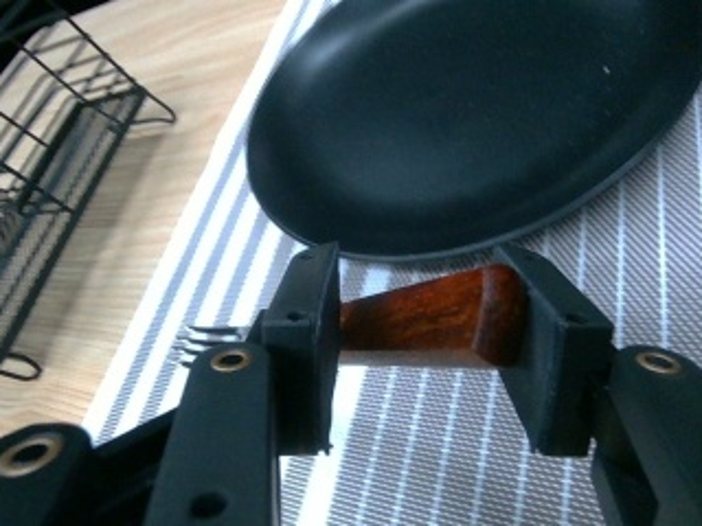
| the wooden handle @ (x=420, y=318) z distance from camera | 9.2cm |
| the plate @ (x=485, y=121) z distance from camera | 21.4cm |
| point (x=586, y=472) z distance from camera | 13.8cm |
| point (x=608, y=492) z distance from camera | 6.7cm |
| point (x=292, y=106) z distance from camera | 27.3cm |
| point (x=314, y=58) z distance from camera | 28.4cm |
